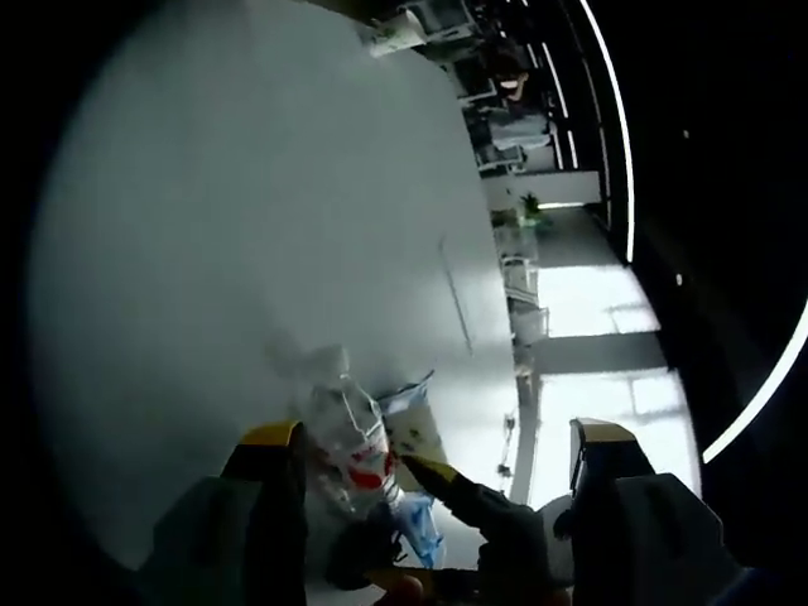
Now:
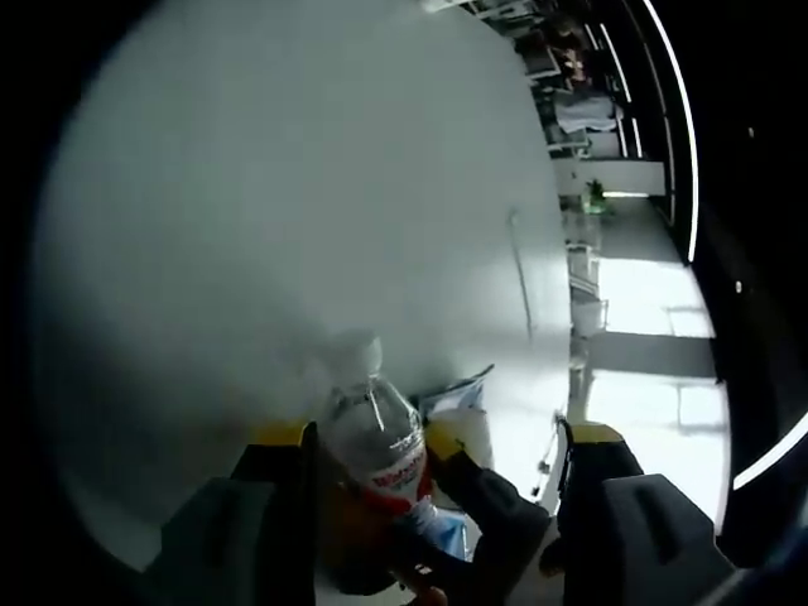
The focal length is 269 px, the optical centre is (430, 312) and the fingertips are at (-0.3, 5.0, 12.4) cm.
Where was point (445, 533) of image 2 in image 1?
[414, 514]
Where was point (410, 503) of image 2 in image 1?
[380, 478]
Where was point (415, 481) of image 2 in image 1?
[382, 458]
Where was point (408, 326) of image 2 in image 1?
[362, 341]
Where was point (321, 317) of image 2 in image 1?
[294, 333]
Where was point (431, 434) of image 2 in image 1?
[390, 425]
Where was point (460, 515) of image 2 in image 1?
[423, 497]
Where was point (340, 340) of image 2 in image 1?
[312, 354]
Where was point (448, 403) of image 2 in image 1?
[400, 404]
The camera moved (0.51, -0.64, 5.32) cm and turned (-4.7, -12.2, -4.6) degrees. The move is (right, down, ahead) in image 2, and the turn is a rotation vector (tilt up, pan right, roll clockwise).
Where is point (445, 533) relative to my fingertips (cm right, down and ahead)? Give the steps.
In image 1: (414, 514)
Lens distortion: too large to triangulate
Depth: about 17.0 cm
Right of the camera: about 1.2 cm
Down from the camera: about 18.8 cm
Offset = (right, down, depth) - fingertips = (1.2, 18.8, 17.0) - (-0.3, 5.0, 12.4) = (1.5, 13.8, 4.6) cm
Between the fingers? no
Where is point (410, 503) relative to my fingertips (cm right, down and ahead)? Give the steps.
In image 1: (380, 478)
Lens distortion: too large to triangulate
Depth: about 13.4 cm
Right of the camera: about -1.2 cm
Down from the camera: about 11.7 cm
Offset = (right, down, depth) - fingertips = (-1.2, 11.7, 13.4) - (-0.3, 5.0, 12.4) = (-0.9, 6.7, 1.0) cm
Between the fingers? no
